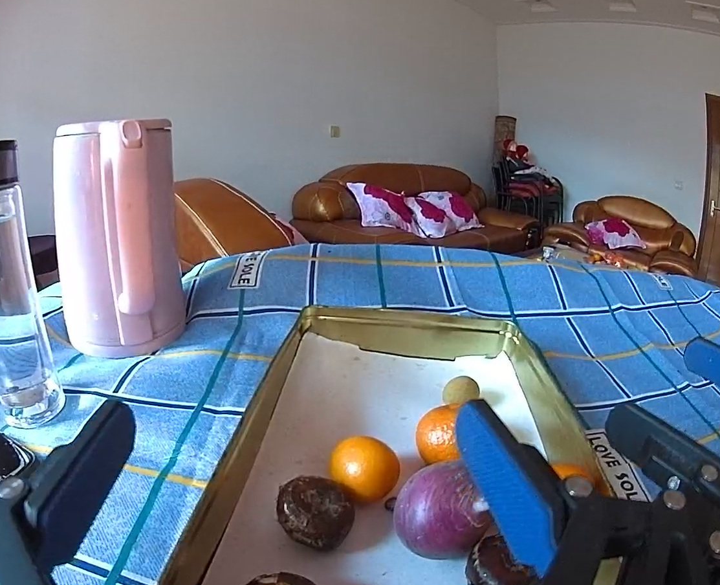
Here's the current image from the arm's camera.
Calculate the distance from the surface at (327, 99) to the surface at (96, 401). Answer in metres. Looks like 2.917 m.
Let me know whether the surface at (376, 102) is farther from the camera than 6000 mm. No
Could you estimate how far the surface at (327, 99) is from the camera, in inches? That's 107.5 in.
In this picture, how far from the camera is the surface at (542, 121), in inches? Looks like 152.2 in.
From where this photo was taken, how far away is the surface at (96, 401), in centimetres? That's 25.5 cm.
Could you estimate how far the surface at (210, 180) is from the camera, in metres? Maybe 1.422 m.
